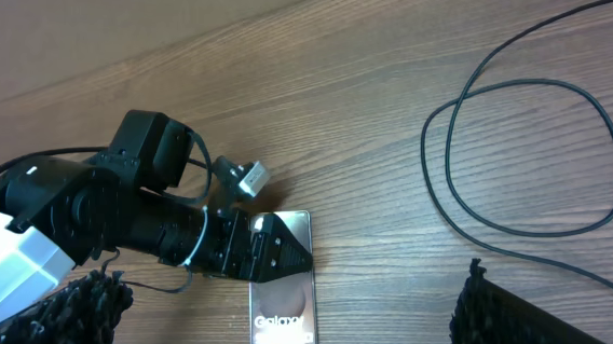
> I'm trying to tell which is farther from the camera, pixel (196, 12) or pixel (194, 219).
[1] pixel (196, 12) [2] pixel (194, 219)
1
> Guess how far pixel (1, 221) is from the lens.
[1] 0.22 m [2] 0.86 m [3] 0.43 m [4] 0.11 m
1
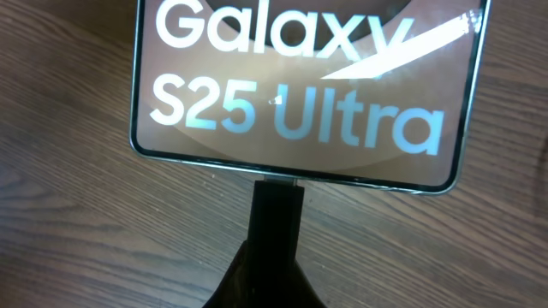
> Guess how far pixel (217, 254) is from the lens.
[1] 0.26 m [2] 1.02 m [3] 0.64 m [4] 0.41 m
1
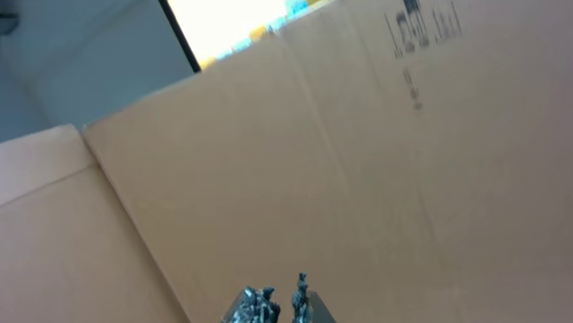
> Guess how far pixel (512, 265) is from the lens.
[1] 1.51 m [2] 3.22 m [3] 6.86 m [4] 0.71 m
4
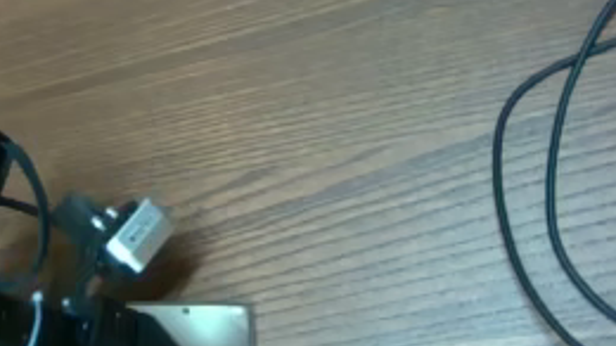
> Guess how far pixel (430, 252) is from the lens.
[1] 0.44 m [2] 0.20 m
1
